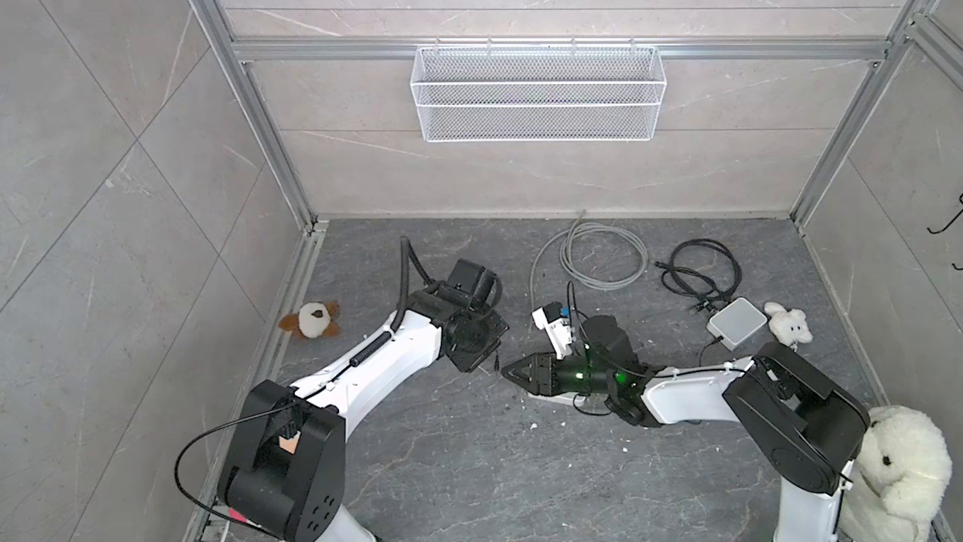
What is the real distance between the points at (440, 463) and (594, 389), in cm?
29.6
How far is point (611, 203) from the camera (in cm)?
125.3
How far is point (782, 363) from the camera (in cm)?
54.3
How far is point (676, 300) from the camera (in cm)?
108.3
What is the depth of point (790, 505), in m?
0.588
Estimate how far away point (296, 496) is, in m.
0.442
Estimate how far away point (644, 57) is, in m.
0.942
